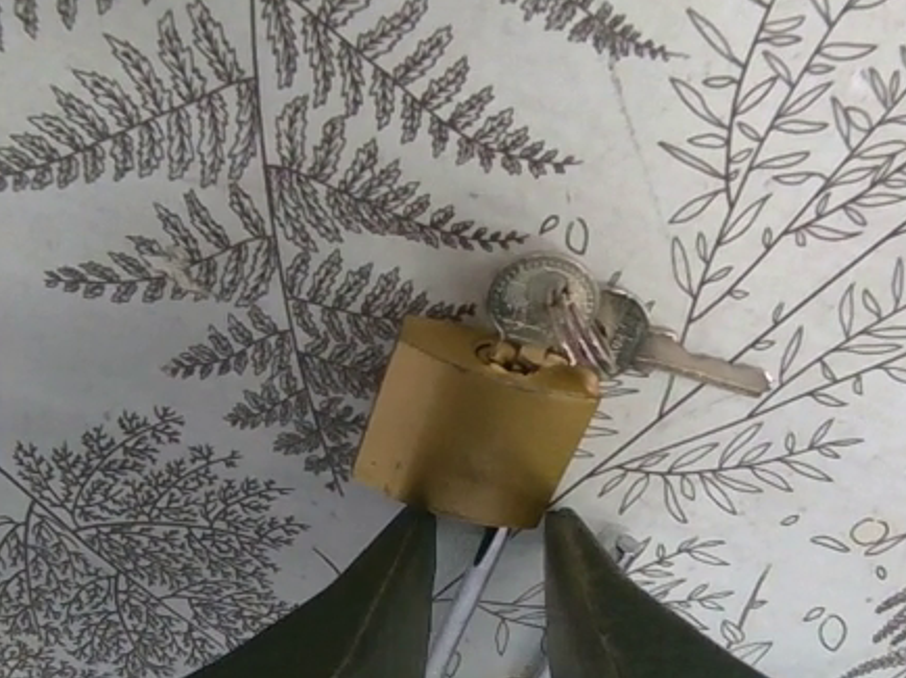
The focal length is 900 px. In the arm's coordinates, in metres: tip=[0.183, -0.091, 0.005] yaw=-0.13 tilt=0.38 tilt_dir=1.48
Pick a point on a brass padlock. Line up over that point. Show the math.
Brass padlock: pixel (481, 420)
Going straight down, the gripper lands at: (490, 521)
Gap right in the picture ~ -0.002 m
Gap up in the picture ~ 0.027 m
Picture right, in the arm's axes = (cos(yaw), sin(yaw)) = (cos(-0.13), sin(-0.13)) = (0.992, -0.130)
Picture up, in the arm's axes = (-sin(yaw), cos(yaw)) = (0.130, 0.992)
Move = gap right * picture right + gap up * picture up = -0.002 * (0.992, -0.130) + 0.027 * (0.130, 0.992) = (0.002, 0.027) m
Target = tip + move = (0.183, -0.091) + (0.002, 0.027) = (0.185, -0.064) m
Length of the move = sqrt(0.002**2 + 0.027**2) = 0.027 m
Lined up before moving (within 0.02 m)? 0.027 >= 0.02, so no
